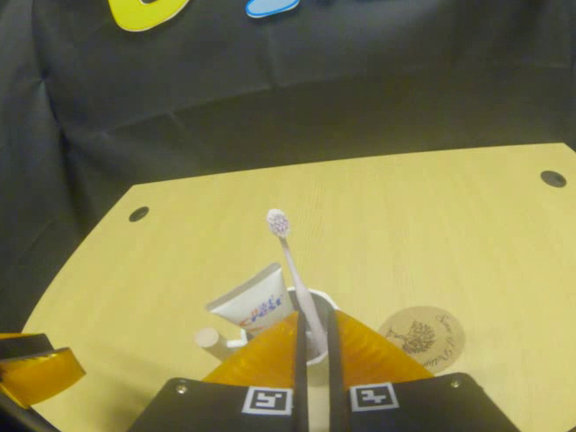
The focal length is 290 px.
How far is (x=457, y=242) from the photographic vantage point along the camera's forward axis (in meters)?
0.316

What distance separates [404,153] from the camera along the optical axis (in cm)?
53.0

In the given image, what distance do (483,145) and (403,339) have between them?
1.596 feet

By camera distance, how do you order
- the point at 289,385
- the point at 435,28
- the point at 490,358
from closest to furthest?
the point at 289,385 < the point at 490,358 < the point at 435,28

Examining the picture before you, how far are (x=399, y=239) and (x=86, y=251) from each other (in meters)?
0.622

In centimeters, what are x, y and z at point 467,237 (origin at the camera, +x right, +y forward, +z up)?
(23.5, 31.7, -3.7)

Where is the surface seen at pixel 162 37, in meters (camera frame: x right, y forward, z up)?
(-0.289, 0.449, 0.429)

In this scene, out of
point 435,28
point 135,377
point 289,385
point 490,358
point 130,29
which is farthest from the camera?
point 130,29

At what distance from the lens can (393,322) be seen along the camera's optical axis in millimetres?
255

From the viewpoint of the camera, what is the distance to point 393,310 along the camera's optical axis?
0.270 metres

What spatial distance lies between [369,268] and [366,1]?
482 millimetres

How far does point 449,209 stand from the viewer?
36.9 cm

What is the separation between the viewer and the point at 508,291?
0.767 ft

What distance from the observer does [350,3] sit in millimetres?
338

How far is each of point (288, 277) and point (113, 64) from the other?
0.697 metres

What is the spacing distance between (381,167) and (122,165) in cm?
67.3

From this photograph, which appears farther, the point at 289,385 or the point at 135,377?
the point at 135,377

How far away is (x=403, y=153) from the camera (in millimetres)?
530

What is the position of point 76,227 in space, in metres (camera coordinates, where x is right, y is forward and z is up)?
(-0.663, 0.695, -0.058)

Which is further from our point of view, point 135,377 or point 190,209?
point 190,209

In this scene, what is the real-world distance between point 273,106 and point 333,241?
332mm

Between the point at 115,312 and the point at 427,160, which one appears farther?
the point at 427,160

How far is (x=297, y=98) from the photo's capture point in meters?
0.496
